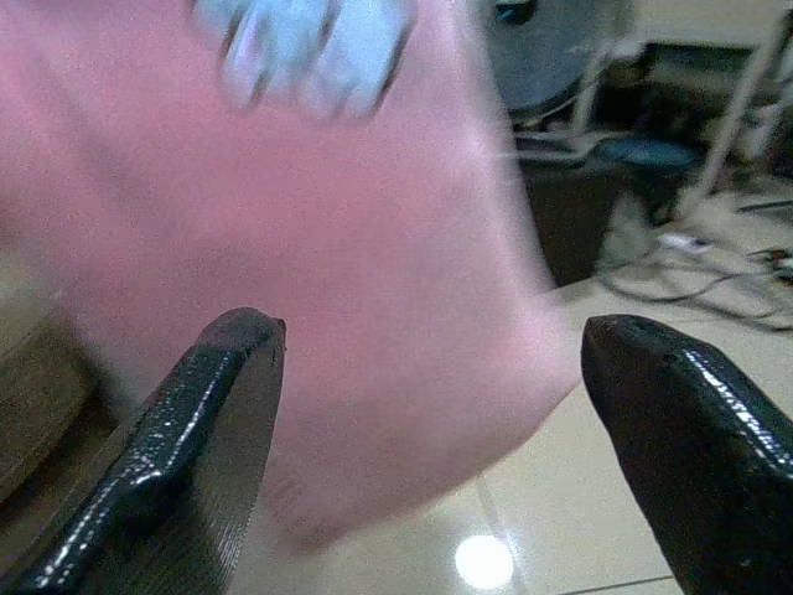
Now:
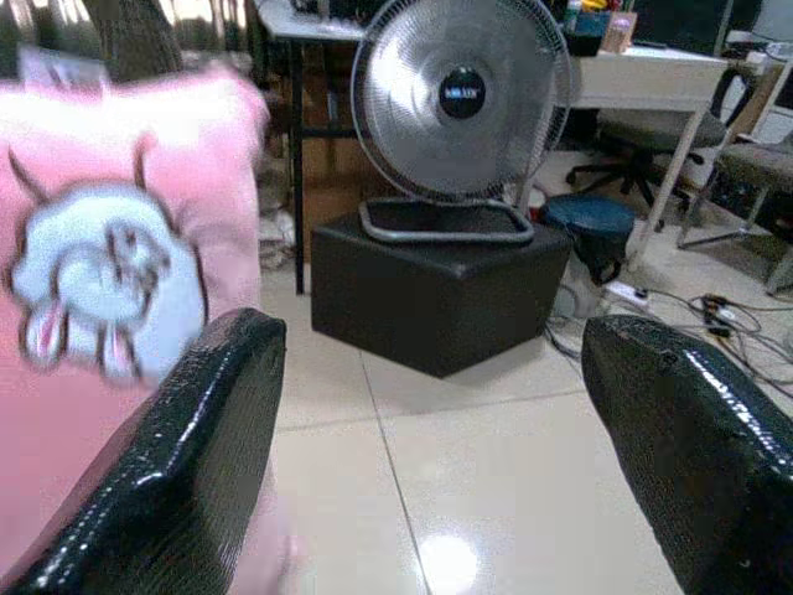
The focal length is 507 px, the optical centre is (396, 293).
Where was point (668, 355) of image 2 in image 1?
on the gripper
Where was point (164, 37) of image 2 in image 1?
out of view
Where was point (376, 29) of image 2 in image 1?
out of view
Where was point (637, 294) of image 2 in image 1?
[695, 241]
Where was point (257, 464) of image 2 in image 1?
on the gripper
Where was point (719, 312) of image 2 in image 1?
[784, 263]
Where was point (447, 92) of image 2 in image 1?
out of view
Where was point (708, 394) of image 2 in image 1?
on the gripper
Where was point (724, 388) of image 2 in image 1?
on the gripper
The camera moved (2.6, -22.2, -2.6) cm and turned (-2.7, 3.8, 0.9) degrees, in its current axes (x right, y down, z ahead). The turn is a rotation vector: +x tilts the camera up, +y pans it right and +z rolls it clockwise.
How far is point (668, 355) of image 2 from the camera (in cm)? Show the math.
Match in image 1: it moves with the camera, so can't triangulate
Depth by eye ≈ 7.6 cm
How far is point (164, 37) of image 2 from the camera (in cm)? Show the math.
Match in image 1: out of view, so can't triangulate
Depth by eye ≈ 128.7 cm
